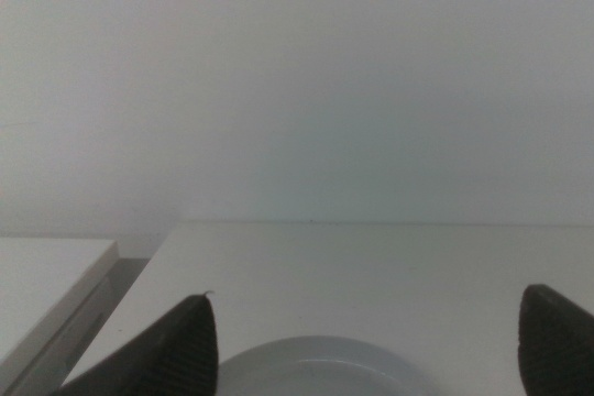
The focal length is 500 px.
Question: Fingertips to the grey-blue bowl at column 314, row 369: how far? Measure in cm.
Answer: Around 29.9 centimeters, I'd say.

